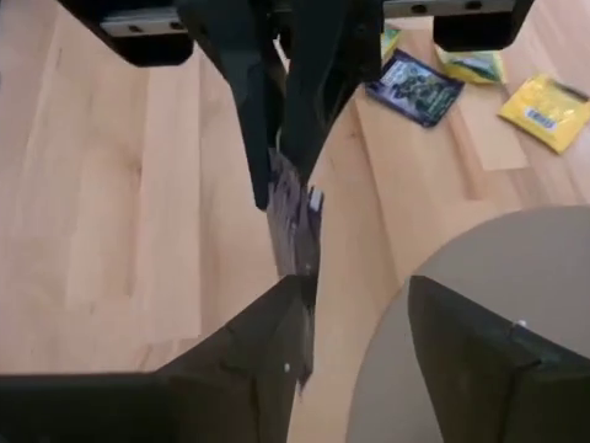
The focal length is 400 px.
Q: Is the green-and-black sachet at pixel (413, 84) right of the gripper or left of it?
A: right
Q: Robot, how far forward along the gripper's pointing direction is the green-and-black sachet at pixel (413, 84) from your fingertips (meters)?
A: 0.293
Q: Estimate the vertical offset, in the gripper's own frame, from the end-effector axis to the green-and-black sachet at pixel (413, 84). Measure in meters.
A: up 0.047
